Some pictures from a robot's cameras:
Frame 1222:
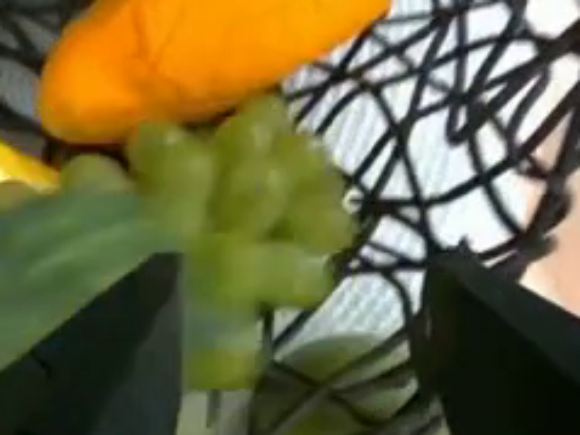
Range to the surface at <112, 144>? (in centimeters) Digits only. 22.2
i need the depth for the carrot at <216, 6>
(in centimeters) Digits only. 20.4
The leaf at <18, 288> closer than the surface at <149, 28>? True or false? true
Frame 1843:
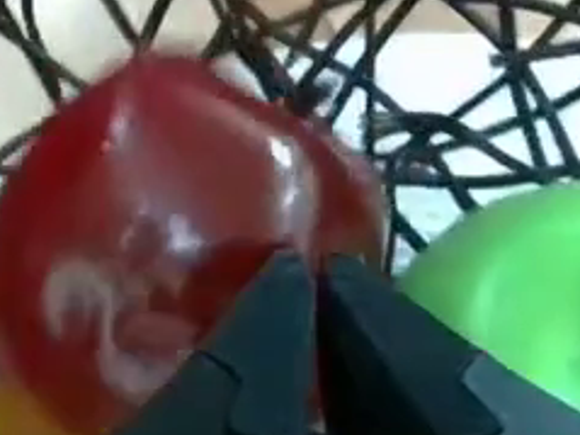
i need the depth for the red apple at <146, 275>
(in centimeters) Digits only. 12.3
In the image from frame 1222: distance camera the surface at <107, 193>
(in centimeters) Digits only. 18.2
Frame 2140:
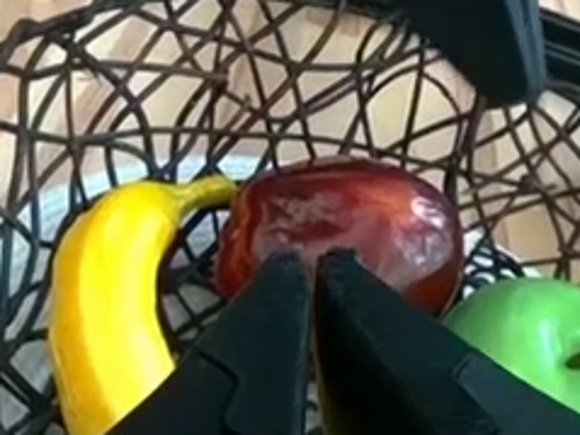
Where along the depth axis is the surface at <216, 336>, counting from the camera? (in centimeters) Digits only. 8.0
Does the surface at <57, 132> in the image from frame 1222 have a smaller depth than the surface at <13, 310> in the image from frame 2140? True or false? true
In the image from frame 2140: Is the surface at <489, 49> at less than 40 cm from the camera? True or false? true
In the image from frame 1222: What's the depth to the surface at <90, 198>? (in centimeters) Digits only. 17.9
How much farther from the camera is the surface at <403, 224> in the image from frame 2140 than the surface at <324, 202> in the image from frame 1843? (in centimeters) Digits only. 13.6
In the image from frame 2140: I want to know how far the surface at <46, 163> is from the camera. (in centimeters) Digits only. 35.7
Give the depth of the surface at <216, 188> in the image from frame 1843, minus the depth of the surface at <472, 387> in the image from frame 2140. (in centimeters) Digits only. 5.5
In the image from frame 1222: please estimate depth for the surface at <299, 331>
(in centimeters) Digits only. 26.2
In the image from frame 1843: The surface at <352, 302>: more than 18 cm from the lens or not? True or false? false
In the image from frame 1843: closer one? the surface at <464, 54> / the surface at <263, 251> surface at <263, 251>
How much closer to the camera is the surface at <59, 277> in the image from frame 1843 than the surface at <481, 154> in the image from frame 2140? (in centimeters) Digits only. 34.8
